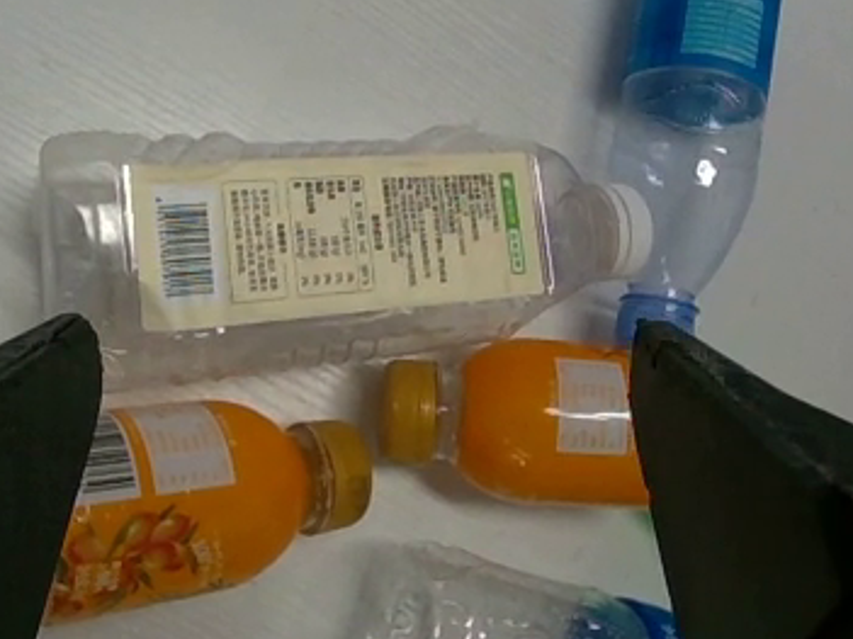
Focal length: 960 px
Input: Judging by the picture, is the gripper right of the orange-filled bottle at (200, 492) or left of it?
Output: right
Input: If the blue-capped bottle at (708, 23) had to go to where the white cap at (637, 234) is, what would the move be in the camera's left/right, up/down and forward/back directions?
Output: left by 3.8 cm, down by 9.0 cm and back by 2.9 cm
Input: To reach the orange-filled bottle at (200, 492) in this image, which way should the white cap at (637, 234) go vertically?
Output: down
